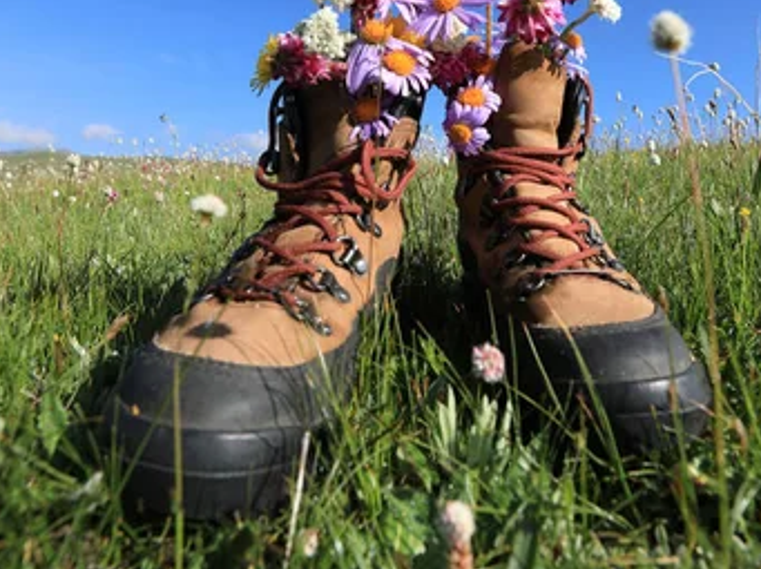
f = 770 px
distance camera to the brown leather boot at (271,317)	0.405 meters
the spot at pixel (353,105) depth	0.497 meters
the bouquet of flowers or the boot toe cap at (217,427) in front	the boot toe cap
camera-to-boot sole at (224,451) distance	0.337 meters
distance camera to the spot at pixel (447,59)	0.519 meters
